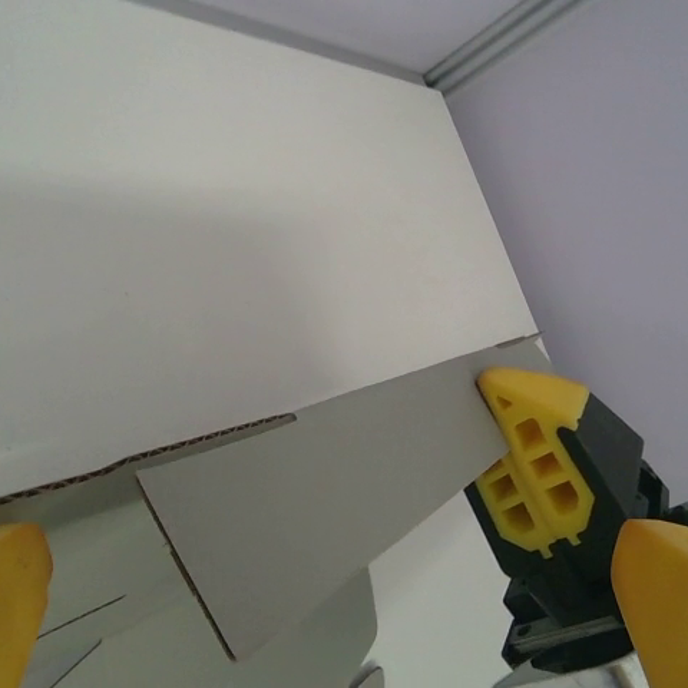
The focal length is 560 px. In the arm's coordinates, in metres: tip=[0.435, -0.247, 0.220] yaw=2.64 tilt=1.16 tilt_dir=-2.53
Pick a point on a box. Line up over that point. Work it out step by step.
Box: at (328, 502)
Where the gripper would land: (257, 562)
Error right in the image ≈ 0.020 m
Error up in the image ≈ 0.014 m
Image right, in the arm's axes = (cos(yaw), sin(yaw)) = (cos(2.64), sin(2.64)) = (-0.877, 0.481)
Image up, in the arm's axes = (-sin(yaw), cos(yaw)) = (-0.481, -0.877)
Move = error right × image right + error up × image up = 0.020 × (-0.877, 0.481) + 0.014 × (-0.481, -0.877) = (-0.024, -0.003) m
Target = tip + move = (0.435, -0.247) + (-0.024, -0.003) = (0.411, -0.250) m
Distance to move = √((-0.024)² + (-0.003)²) = 0.024 m
Lined up before the move (within 0.02 m)? 0.024 ≥ 0.02, so no
